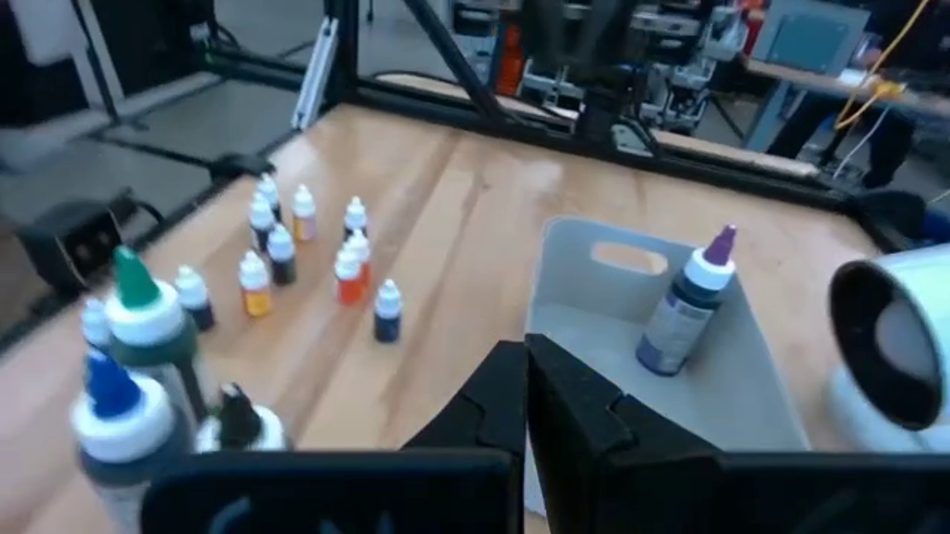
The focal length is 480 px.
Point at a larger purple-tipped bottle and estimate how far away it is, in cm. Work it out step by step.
Pixel: (688, 306)
Edges: (671, 286), (715, 311)
Size in pixels = √((715 - 671)² + (311 - 286)²) = 51 px
True size ≈ 3.1 cm
Distance = focal length · true size / size in pixels = 480 · 3.1 / 51 = 29.2 cm
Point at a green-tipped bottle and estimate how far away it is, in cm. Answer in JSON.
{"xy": [153, 347], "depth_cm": 21.1}
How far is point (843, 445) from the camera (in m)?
0.331
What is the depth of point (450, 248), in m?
0.444
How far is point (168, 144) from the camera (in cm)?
215.8
